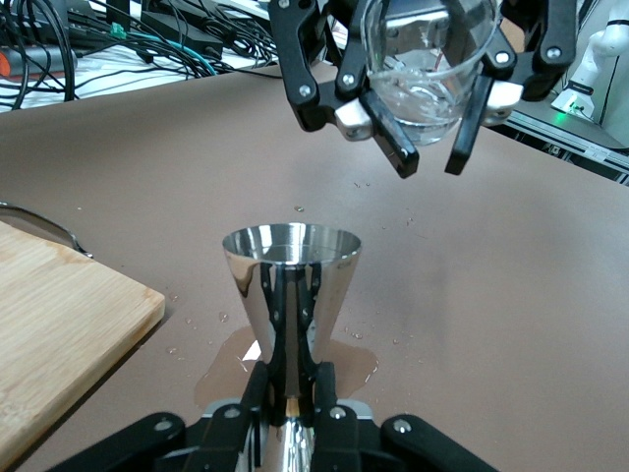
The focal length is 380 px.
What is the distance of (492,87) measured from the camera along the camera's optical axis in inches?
7.28

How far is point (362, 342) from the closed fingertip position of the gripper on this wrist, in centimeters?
12.8

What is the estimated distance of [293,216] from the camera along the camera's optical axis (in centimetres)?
39.6

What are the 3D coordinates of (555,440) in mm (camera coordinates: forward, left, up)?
(264, -166, -140)

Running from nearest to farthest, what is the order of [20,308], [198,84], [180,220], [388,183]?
[20,308] < [180,220] < [388,183] < [198,84]

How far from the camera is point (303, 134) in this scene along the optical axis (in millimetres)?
600

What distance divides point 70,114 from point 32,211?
204mm

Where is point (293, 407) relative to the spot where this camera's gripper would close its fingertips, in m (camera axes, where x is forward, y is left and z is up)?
(-0.035, -0.002, 0.005)

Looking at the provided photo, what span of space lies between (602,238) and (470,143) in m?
0.60

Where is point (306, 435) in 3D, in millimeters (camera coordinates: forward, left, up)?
(129, 4, -67)

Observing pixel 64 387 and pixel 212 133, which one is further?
pixel 212 133

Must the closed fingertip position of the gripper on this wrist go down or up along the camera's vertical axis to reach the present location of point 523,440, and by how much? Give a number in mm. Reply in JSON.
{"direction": "down", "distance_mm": 73}

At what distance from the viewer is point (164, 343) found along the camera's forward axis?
23.4cm

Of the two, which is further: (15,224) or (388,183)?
(388,183)

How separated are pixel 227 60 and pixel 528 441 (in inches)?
33.76

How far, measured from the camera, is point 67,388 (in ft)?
0.59

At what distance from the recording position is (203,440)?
101 millimetres

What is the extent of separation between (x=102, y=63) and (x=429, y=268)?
1.889 ft

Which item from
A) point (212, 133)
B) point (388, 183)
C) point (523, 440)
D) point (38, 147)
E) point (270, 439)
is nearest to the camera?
point (270, 439)

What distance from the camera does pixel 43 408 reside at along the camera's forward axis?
6.73 inches

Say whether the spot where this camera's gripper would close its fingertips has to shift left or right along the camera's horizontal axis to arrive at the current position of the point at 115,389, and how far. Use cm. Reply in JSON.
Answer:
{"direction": "left", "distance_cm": 9.8}

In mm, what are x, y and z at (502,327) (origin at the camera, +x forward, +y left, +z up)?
(349, -170, -81)

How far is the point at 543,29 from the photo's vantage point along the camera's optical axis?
18.4cm

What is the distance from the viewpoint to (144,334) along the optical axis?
9.06 inches

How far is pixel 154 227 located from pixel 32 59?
0.33 m

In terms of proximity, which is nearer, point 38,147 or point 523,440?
point 523,440

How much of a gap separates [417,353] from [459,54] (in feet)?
0.68
